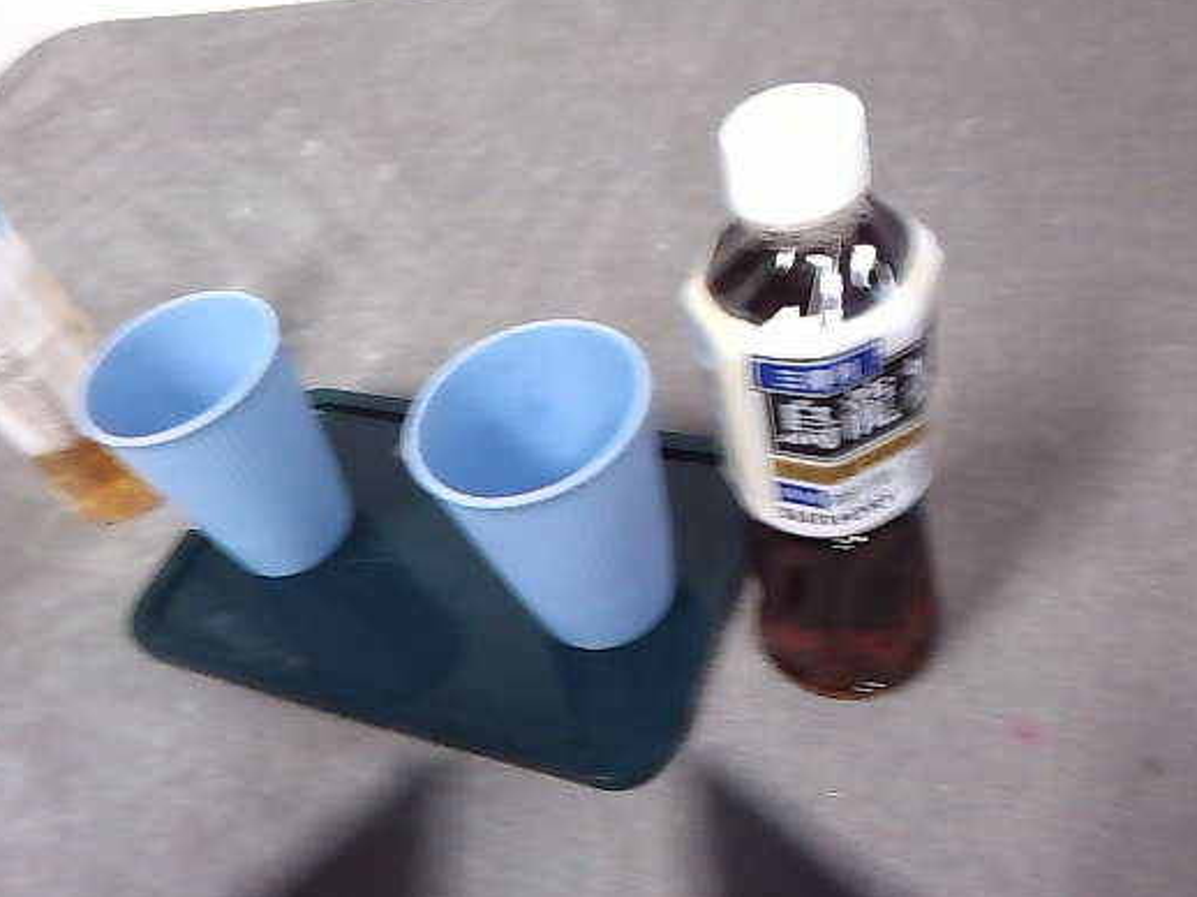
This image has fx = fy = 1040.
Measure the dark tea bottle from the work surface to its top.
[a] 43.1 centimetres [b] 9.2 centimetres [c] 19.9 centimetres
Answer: [c]
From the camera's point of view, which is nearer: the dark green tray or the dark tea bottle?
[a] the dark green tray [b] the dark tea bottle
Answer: [b]
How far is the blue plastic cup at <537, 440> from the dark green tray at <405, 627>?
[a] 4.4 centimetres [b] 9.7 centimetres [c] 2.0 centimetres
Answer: [b]
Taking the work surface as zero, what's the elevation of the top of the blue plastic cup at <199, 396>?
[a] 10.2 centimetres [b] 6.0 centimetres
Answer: [a]
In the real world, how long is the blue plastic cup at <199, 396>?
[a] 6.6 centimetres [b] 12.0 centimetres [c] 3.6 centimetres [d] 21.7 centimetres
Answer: [b]
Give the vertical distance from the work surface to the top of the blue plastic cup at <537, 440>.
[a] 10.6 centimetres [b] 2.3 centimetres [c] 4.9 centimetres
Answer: [a]
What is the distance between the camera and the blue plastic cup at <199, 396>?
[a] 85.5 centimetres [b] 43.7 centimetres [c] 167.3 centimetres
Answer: [b]
